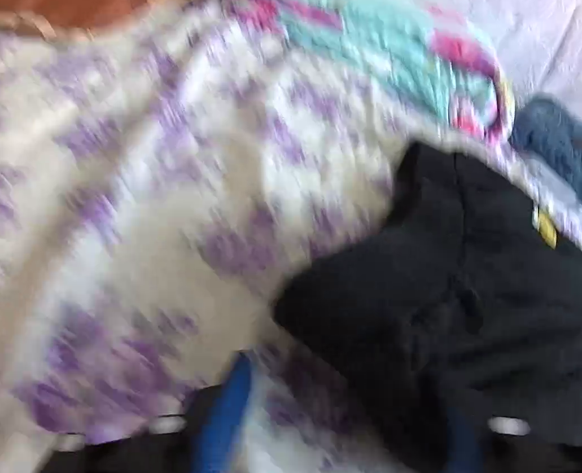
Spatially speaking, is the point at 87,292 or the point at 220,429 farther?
the point at 87,292

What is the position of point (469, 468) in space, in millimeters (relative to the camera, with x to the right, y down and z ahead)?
(40, 53, 59)

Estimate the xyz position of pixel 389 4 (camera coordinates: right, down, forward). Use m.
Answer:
(0.119, -0.320, 0.382)

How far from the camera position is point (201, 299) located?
140 mm

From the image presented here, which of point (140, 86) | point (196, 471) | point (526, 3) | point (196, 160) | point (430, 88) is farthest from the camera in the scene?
point (526, 3)

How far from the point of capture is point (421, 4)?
1.550 feet

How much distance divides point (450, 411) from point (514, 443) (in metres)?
0.023

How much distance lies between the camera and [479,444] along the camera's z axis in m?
0.064

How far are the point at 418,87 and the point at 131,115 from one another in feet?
1.150

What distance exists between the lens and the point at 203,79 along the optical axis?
0.259 metres

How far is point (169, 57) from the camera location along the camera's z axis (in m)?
0.260

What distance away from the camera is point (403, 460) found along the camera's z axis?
0.112m

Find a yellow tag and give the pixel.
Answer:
[545,229]

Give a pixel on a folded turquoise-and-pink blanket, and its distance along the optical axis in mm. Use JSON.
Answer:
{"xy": [379, 37], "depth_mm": 390}

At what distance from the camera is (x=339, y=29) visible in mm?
398

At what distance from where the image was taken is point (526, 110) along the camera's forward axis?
48.9cm

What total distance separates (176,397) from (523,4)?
3.018ft

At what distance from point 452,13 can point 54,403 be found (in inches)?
32.46

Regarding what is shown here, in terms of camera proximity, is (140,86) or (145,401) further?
(140,86)

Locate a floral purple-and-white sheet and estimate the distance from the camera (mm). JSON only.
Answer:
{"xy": [102, 195], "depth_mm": 156}
